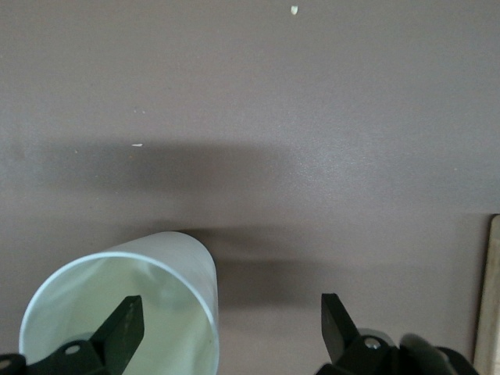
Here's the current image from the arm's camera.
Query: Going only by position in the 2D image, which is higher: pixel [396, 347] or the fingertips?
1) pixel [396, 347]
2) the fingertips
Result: 2)
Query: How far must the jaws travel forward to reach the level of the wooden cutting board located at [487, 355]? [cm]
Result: 1.8 cm.
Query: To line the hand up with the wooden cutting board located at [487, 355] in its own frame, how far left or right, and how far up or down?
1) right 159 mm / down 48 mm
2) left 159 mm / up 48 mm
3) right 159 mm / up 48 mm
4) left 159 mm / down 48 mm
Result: 1)
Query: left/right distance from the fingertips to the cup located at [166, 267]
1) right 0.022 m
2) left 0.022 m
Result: 2)
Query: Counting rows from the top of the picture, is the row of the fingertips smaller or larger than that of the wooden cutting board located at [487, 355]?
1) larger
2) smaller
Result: 2)
